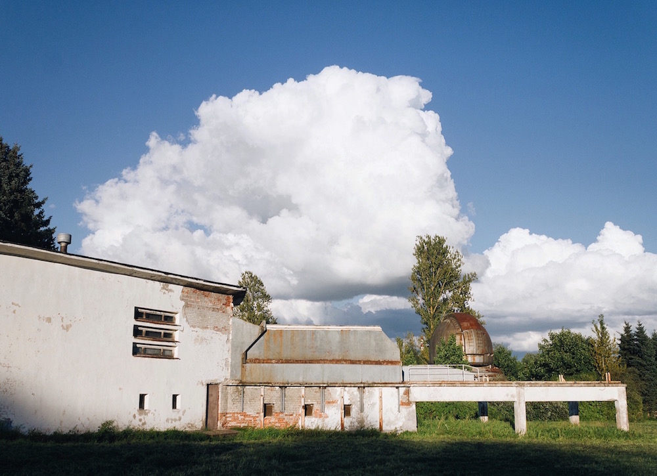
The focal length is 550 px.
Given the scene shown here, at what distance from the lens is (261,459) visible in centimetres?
1805

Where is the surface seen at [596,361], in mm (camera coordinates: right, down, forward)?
(22199, 10216, 45781)

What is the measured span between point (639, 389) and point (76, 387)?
144 feet

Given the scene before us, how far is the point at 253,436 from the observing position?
2564 centimetres

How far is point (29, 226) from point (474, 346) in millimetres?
33257

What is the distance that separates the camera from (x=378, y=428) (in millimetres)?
28188

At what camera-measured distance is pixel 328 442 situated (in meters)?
24.0

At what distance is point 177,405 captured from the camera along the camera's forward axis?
1034 inches

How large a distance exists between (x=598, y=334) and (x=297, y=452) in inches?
1382

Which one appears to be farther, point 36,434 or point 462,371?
point 462,371

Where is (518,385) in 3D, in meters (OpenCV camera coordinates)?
(9.65, 7.52, 28.17)

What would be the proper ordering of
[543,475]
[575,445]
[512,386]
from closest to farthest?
[543,475] → [575,445] → [512,386]

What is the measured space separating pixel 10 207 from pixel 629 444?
1566 inches

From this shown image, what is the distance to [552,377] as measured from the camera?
47.4 metres

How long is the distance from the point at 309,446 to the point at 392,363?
8.82m

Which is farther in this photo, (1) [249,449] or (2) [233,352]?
(2) [233,352]

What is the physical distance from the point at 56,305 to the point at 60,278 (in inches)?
45.3

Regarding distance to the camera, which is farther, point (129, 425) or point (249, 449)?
point (129, 425)

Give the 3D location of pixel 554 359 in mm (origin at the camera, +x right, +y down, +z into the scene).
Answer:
(19283, 10355, 47156)

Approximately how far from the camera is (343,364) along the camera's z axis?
2955cm

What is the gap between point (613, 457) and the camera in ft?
65.5

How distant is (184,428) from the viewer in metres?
26.2

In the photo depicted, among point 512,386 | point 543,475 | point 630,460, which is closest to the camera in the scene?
point 543,475
